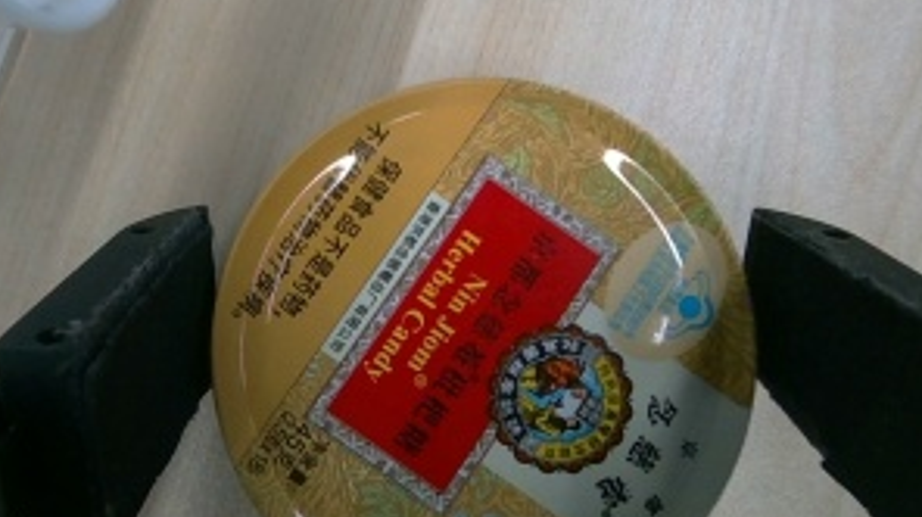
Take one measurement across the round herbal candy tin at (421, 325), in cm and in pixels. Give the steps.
Actual span ≈ 6.1 cm
Opposite edges: (216, 325), (752, 325)
Span in pixels = 752 - 216 = 536 px
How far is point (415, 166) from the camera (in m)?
0.077
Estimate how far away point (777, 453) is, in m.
0.111
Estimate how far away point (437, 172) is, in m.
0.077
